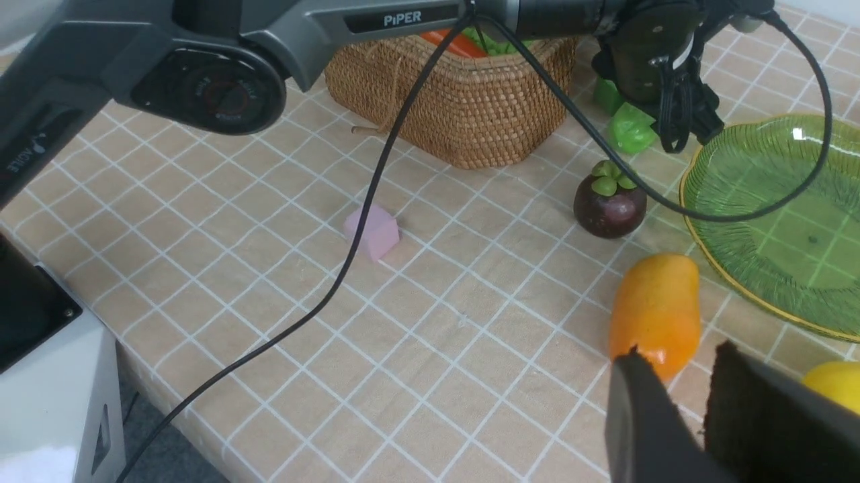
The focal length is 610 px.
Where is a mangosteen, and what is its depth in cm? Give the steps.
Pixel: (610, 202)
Endpoints: (583, 181), (634, 229)
Size in the image = √((634 − 583)² + (229 − 181)²) = 70 px
Actual size ≈ 6.2 cm
Distance = focal length × actual size / size in the image = 610 × 6.2 / 70 = 54.0 cm
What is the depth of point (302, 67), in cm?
34.5
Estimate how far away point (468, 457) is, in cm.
45.2
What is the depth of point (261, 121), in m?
0.359
